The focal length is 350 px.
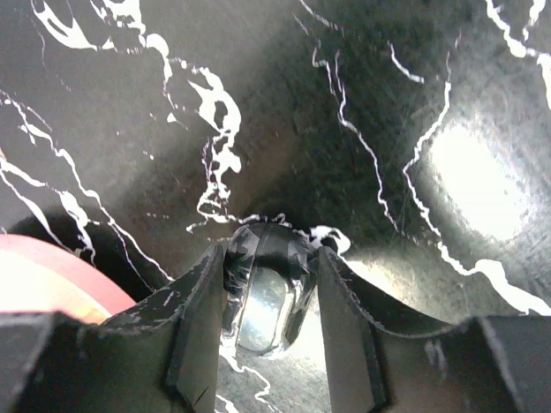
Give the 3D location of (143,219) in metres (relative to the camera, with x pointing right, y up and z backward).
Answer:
(-0.066, -0.006, -0.173)

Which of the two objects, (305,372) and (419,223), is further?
(305,372)

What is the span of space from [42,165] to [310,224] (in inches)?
5.62

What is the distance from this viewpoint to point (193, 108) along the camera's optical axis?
0.465 ft

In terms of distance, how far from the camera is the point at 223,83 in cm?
13.4

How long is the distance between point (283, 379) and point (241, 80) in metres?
0.157

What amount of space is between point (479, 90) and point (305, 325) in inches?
4.80

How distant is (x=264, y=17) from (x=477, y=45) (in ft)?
0.229

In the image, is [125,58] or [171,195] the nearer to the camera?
[125,58]

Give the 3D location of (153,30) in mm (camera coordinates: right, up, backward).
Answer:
(-47, 68, -134)

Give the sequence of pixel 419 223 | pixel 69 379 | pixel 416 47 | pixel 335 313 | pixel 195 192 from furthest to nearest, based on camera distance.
pixel 195 192
pixel 419 223
pixel 416 47
pixel 335 313
pixel 69 379

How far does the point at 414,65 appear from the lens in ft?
0.371

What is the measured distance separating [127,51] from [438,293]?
16.2 centimetres

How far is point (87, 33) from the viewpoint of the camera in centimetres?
14.2

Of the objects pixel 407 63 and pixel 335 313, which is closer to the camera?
pixel 335 313

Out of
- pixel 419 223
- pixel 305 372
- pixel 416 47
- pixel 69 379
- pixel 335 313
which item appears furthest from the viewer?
pixel 305 372

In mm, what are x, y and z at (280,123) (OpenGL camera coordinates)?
(2, 32, -134)

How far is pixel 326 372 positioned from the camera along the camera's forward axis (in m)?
0.076

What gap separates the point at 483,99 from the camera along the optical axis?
0.111 metres

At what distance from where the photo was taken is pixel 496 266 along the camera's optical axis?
131 mm

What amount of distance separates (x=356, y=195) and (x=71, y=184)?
0.144 m

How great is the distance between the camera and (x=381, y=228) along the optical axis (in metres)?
0.138

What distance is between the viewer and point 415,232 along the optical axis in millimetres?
135
